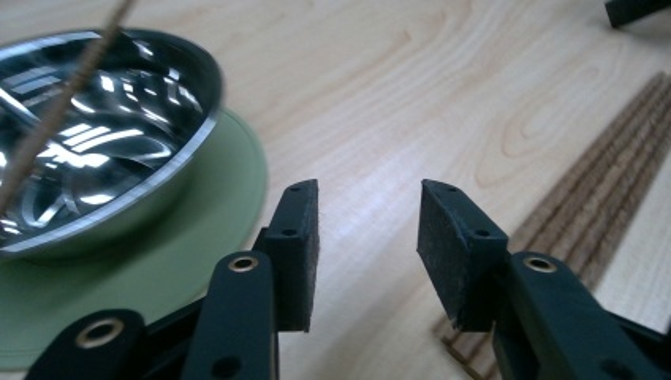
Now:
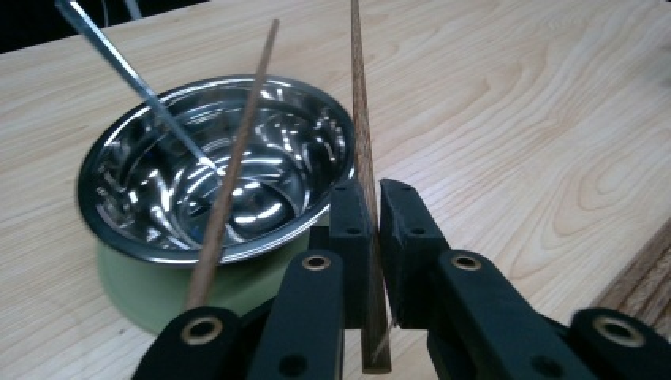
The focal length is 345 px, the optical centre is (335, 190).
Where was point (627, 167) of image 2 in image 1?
[553, 108]
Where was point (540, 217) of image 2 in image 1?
[461, 169]
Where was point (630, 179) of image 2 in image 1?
[557, 120]
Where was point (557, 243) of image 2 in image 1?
[479, 195]
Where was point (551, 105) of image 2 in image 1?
[475, 51]
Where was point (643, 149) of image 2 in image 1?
[569, 89]
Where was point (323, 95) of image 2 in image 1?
[191, 45]
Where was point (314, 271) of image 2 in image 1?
on the gripper
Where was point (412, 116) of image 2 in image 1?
[323, 73]
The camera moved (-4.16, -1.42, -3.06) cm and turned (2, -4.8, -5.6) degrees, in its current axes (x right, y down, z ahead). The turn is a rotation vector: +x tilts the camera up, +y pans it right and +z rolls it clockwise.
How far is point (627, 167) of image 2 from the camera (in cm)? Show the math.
Same point in image 1: (553, 108)
Lens distortion: small
Without the rotation = (553, 108) rotated by (-2, 4.8, 5.6) degrees = (601, 140)
Shift in y = 140 - 167 = -27 px
Pixels from centre = 140 - 190 = -50 px
Depth = (focal length · move down - pixels from centre · move ahead) / shift = (345 · (-1.42) - (-50) · (-3.06)) / (-27) = (-489.9 - 153) / (-27) = -642.9 / (-27) = 23.8 cm
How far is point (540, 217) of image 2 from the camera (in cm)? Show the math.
Same point in image 1: (461, 169)
Lens distortion: small
Without the rotation = (461, 169) rotated by (-2, 4.8, 5.6) degrees = (496, 195)
Shift in x = 496 - 540 = -44 px
Pixels from centre = 496 - 335 = 161 px
Depth = (focal length · move right - pixels from centre · move ahead) / shift = (345 · (-4.16) - 161 · (-3.06)) / (-44) = (-1435.2 - (-492.66)) / (-44) = -942.54 / (-44) = 21.4 cm
